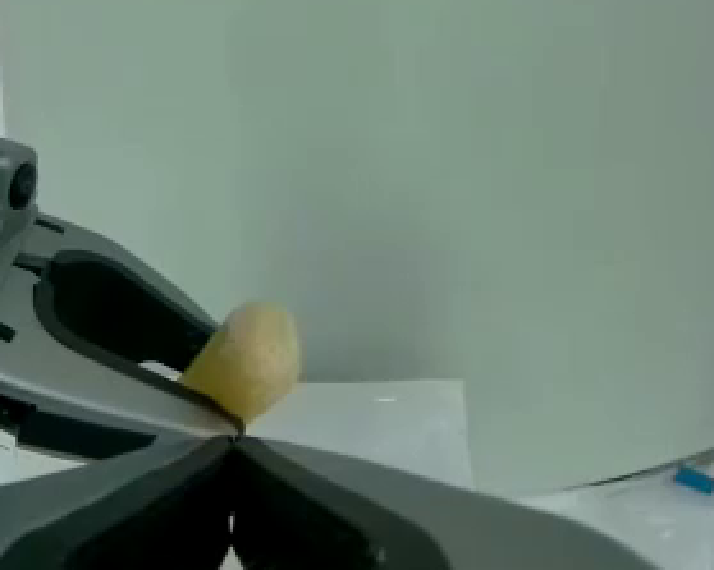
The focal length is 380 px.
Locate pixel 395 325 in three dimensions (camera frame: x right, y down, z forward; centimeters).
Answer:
(5.8, 6.1, 60.1)

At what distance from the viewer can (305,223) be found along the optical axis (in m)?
0.56

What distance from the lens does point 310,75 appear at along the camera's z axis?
0.50 m

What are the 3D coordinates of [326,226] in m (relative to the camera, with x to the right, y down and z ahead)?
(-0.042, -0.085, 0.560)

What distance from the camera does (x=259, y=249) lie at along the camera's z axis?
571 millimetres

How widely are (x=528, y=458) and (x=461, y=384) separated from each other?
0.42 metres

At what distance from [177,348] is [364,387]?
0.822ft

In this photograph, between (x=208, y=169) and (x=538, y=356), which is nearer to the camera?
(x=208, y=169)

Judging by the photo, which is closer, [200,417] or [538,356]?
[200,417]

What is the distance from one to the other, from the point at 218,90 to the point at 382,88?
0.24m

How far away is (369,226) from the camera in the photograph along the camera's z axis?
56.0cm

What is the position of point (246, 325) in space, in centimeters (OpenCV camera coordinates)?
(-3.8, 1.5, 13.3)

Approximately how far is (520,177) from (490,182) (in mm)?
44

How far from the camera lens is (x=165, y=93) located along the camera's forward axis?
0.50 m

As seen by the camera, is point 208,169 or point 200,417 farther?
point 208,169

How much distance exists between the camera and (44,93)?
0.49 metres

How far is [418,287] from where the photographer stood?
0.58 meters

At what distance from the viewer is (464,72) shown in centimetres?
50.0

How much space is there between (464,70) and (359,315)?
0.38m

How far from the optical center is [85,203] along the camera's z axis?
1.805 ft

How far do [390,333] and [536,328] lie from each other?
0.723 ft
